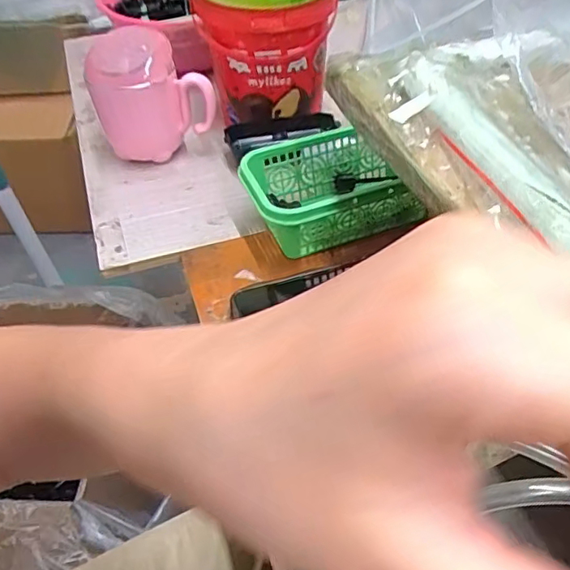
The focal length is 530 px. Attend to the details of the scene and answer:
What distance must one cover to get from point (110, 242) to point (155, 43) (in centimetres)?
18.6

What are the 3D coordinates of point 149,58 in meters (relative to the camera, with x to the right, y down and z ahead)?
(-0.116, -0.195, 0.491)

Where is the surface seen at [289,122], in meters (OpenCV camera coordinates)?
(0.006, -0.161, 0.551)

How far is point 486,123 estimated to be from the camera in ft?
0.908

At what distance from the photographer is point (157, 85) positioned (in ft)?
1.586

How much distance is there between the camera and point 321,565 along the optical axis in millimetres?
89

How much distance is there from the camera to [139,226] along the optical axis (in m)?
0.486

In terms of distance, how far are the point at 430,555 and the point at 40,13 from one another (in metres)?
1.831

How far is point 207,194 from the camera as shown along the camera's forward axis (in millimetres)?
509

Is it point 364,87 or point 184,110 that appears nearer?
point 364,87

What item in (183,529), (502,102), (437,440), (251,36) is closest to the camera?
(437,440)

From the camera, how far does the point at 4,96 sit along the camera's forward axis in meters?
1.487

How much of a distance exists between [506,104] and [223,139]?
310 mm

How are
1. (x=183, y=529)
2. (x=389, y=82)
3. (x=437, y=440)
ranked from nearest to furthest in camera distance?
1. (x=437, y=440)
2. (x=389, y=82)
3. (x=183, y=529)

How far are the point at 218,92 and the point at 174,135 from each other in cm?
6.9

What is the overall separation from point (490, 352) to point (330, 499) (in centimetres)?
3.7

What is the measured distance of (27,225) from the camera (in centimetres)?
119.1

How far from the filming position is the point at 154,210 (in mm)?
496

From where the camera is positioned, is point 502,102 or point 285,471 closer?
point 285,471

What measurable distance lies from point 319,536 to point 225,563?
0.374 metres

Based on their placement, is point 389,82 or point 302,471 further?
point 389,82

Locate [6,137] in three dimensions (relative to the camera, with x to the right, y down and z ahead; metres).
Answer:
(-0.743, -0.391, 1.534)

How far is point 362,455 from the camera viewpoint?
81 millimetres
